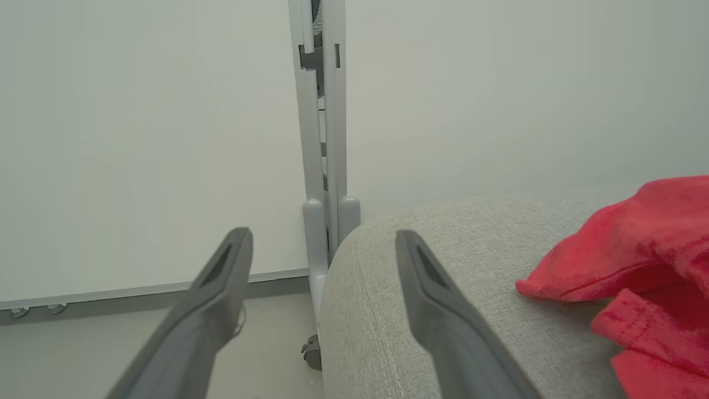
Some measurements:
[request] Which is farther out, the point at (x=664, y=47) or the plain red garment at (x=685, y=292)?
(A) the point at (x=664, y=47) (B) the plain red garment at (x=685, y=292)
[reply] A
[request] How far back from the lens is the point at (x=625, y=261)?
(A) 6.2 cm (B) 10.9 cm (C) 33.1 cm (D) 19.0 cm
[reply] D
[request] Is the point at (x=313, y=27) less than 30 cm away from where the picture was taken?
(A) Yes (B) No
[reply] B
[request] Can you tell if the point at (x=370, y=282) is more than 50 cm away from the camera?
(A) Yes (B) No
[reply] B
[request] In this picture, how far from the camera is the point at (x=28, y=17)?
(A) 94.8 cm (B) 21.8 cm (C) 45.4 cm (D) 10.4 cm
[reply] C
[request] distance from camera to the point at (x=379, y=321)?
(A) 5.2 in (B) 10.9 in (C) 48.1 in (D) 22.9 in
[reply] B
